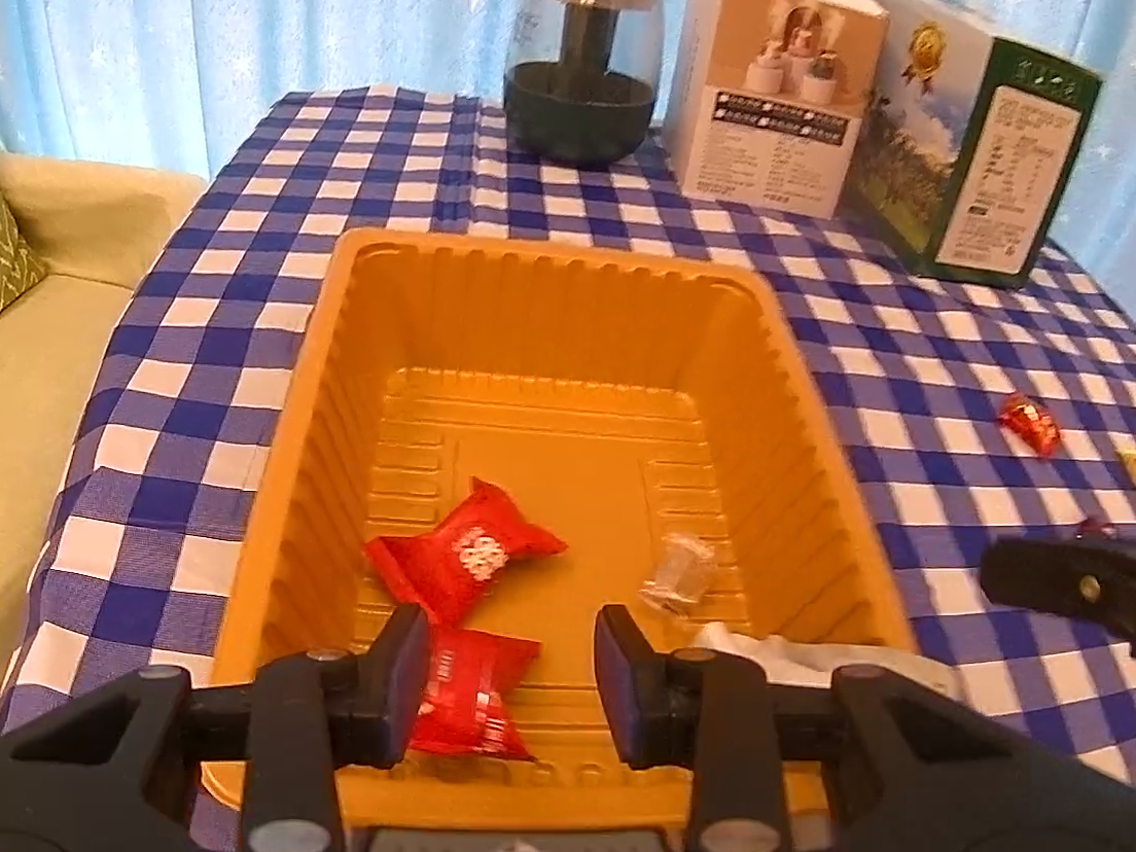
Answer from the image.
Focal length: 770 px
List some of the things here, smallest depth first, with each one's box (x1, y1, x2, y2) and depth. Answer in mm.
1. red snack packet: [410, 630, 540, 758]; 227 mm
2. red snack packet: [364, 477, 566, 629]; 282 mm
3. orange plastic bin: [212, 230, 913, 829]; 391 mm
4. red wrapped candy: [998, 393, 1060, 457]; 407 mm

